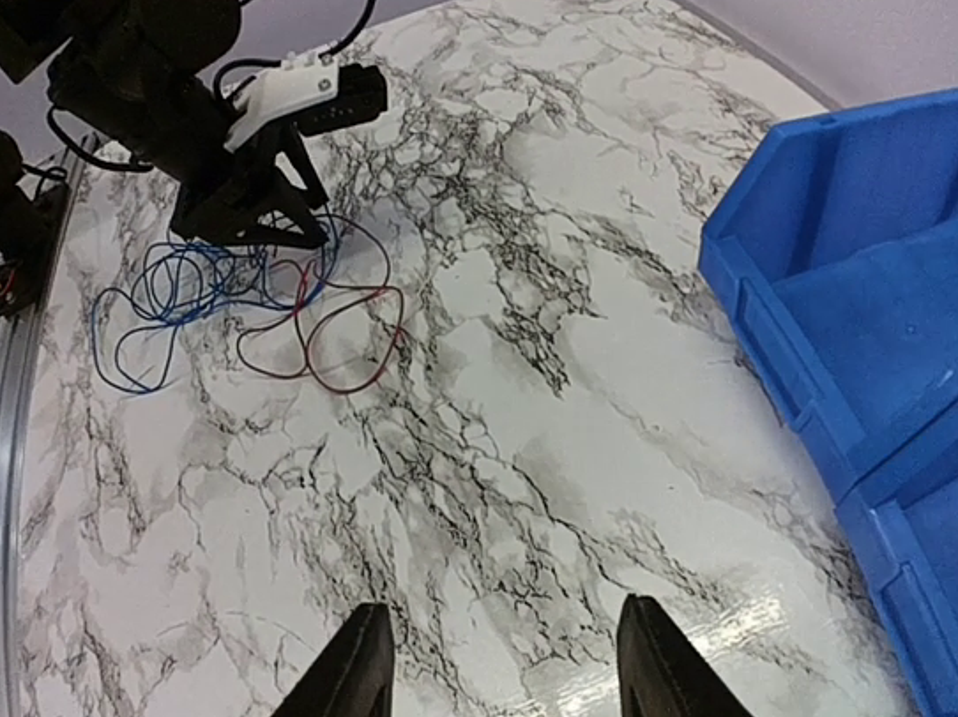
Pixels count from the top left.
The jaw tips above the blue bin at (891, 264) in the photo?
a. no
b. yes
a. no
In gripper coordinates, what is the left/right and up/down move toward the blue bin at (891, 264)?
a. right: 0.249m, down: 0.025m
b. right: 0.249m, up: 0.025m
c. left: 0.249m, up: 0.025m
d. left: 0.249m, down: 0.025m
a. right: 0.249m, down: 0.025m
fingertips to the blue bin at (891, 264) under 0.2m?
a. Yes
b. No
b. No
